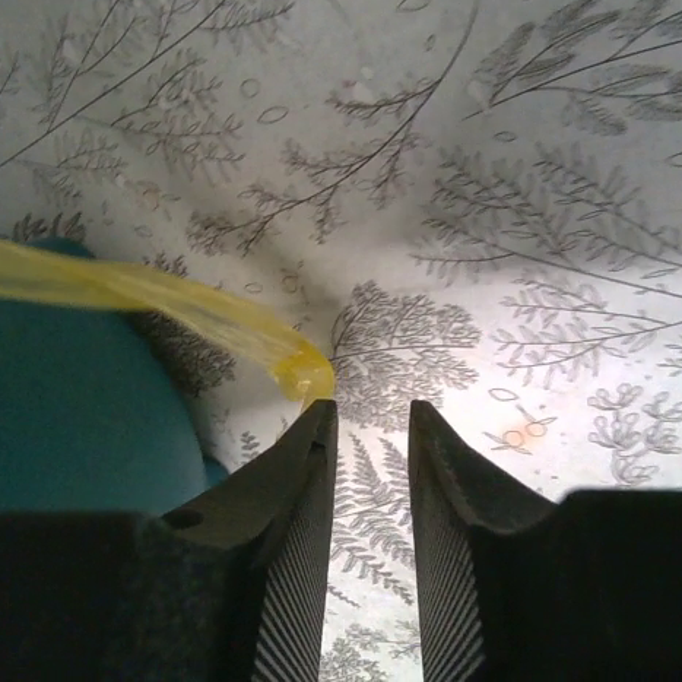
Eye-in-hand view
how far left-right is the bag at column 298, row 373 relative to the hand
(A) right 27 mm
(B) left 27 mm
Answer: B
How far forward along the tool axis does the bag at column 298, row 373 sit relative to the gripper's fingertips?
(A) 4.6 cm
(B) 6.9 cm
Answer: A
